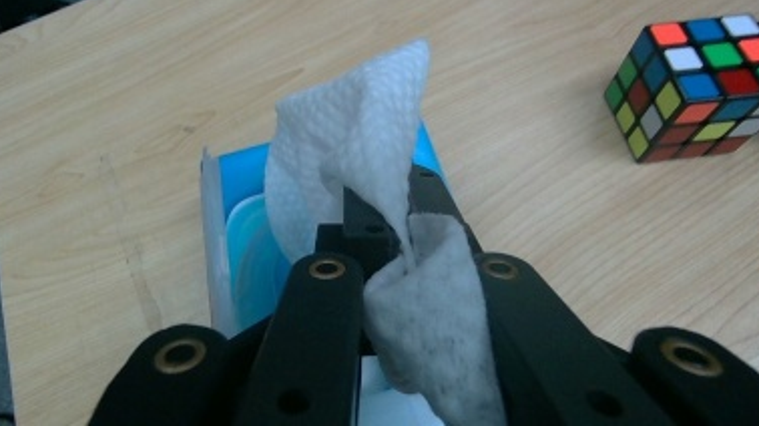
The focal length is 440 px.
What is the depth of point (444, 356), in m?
0.067
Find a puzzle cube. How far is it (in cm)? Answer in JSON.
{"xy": [689, 93], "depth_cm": 21.1}
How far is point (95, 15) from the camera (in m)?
0.387
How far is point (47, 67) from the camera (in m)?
0.360
